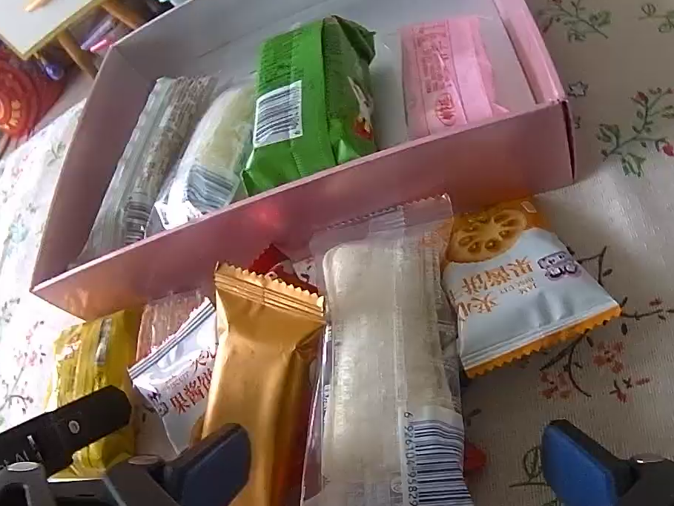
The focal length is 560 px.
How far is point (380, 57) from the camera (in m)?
0.26
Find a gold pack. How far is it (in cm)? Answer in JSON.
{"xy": [264, 394], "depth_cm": 16.2}
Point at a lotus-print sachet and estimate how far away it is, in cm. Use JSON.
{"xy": [516, 283], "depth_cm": 16.5}
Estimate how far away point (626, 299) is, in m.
0.17
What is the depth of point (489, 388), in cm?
17.5
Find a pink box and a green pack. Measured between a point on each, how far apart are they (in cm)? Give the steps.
Pink box: pixel (279, 219), depth ≈ 19.8 cm
Green pack: pixel (316, 101), depth ≈ 19.8 cm
Offset in the image plane ≈ 4.7 cm
Depth offset = 19.8 - 19.8 = 0.0 cm
Distance = sqrt(offset in the image plane^2 + depth offset^2) = sqrt(4.7^2 + 0.0^2) = 4.7 cm
